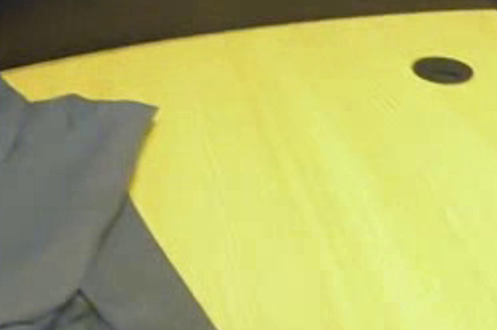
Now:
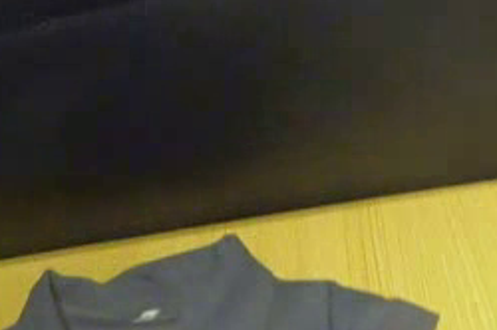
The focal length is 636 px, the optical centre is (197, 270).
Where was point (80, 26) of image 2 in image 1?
out of view
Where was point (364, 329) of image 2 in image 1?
[94, 119]
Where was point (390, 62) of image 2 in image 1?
out of view
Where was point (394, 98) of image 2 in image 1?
out of view
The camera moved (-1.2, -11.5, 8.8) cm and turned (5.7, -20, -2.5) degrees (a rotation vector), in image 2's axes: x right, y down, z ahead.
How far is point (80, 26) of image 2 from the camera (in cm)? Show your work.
Match in image 1: out of view, so can't triangulate
Depth by eye: about 36.1 cm
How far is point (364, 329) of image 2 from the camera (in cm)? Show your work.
Match in image 1: (94, 119)
Lens distortion: too large to triangulate
Depth by eye: about 38.2 cm
